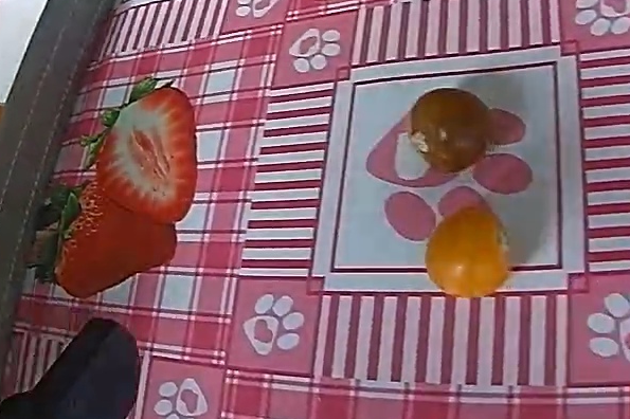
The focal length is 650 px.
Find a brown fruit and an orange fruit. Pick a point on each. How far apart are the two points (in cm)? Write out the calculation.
Brown fruit: at (449, 129), depth ≈ 17.0 cm
Orange fruit: at (468, 251), depth ≈ 15.4 cm
Difference in the image plane ≈ 3.0 cm
Depth difference = 17.0 − 15.4 = 1.6 cm
Total distance = √(difference in the image plane² + depth difference²) = √(3.0² + 1.6²) = 3.4 cm
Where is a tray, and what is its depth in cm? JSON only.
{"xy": [45, 95], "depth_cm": 23.7}
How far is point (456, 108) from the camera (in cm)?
17.2
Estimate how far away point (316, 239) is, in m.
0.189
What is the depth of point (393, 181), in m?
0.189
